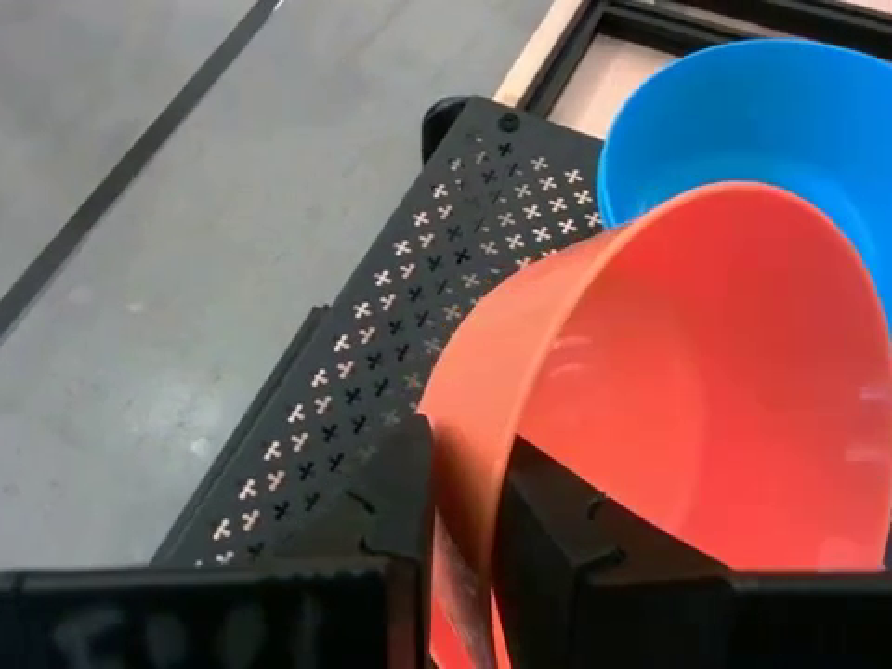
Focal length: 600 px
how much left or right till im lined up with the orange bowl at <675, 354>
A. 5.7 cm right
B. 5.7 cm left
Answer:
A
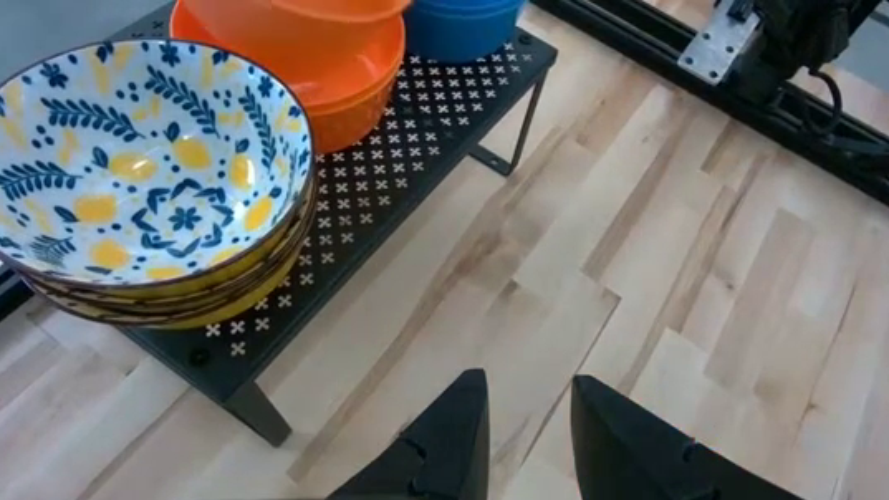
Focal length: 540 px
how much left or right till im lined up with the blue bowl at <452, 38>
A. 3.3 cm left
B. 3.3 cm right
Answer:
A
